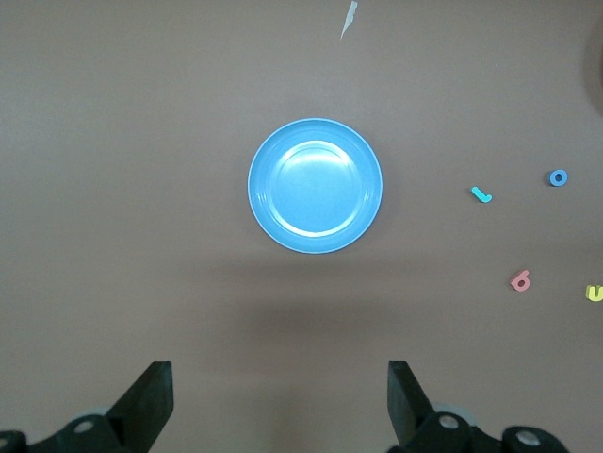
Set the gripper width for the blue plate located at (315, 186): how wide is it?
I'd put it at 19.8cm.
